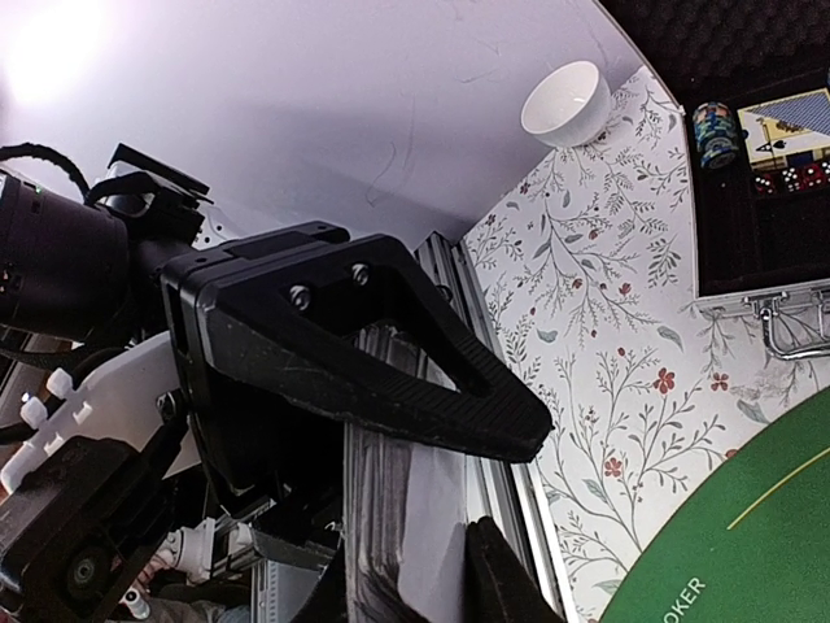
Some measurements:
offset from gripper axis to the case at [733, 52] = 0.275 meters right / 0.174 meters up.
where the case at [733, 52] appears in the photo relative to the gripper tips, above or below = Above.
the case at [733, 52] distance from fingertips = 0.426 meters.
